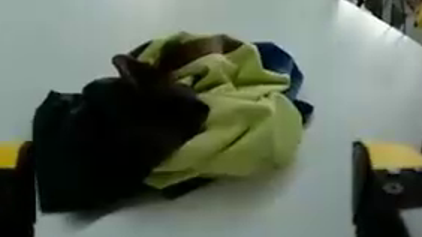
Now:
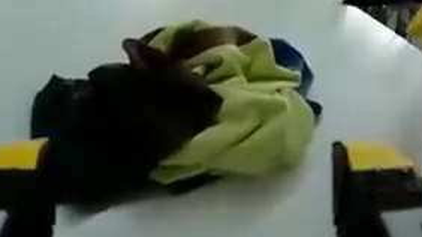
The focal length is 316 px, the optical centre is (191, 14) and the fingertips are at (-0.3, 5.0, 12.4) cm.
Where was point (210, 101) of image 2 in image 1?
[198, 110]
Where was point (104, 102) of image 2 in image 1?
[97, 116]
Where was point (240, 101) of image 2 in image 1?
[226, 108]
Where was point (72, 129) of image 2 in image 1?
[69, 142]
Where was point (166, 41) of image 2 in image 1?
[154, 54]
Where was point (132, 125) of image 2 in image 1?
[125, 136]
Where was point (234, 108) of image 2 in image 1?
[220, 116]
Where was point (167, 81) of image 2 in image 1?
[156, 93]
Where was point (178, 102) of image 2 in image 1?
[168, 113]
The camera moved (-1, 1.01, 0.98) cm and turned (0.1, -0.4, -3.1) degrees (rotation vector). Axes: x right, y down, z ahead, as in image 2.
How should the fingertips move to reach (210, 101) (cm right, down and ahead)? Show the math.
Match in image 1: (198, 110)
Lens distortion: small
Corrected for the turn = (198, 110) rotated by (-0.1, 0.4, 3.1) degrees = (195, 111)
Disparity in x = 195 − 210 = -15 px
Pixels from centre = 195 − 191 = 4 px
Depth = (focal length × move right − pixels from centre × move ahead) / disparity = (316 × (-1) − 4 × 0.98) / (-15) = (-316 − 3.92) / (-15) = -319.92 / (-15) = 21.3 cm
Right of the camera = (x − centre x) × depth / focal length = (210 − 191) × 21.3 / 316 = 1.3 cm
Down from the camera = (y − centre y) × depth / focal length = (101 − 14) × 21.3 / 316 = 5.9 cm
From the fingertips = (right, down, depth) − fingertips = (1.3, 5.9, 21.3) − (-0.3, 5.0, 12.4) = (1.6, 0.9, 8.9) cm
Between the fingers? no
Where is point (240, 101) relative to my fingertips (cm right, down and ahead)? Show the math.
Match in image 1: (226, 108)
Lens distortion: small
Corrected for the turn = (226, 108) rotated by (-0.1, 0.4, 3.1) degrees = (223, 110)
Disparity in x = 223 − 240 = -17 px
Pixels from centre = 223 − 191 = 32 px
Depth = (focal length × move right − pixels from centre × move ahead) / disparity = (316 × (-1) − 32 × 0.98) / (-17) = (-316 − 31.36) / (-17) = -347.36 / (-17) = 20.4 cm
Right of the camera ≈ 3.3 cm
Down from the camera ≈ 5.8 cm
From the fingertips = (right, down, depth) − fingertips = (3.3, 5.8, 20.4) − (-0.3, 5.0, 12.4) = (3.6, 0.8, 8.0) cm
Between the fingers? no
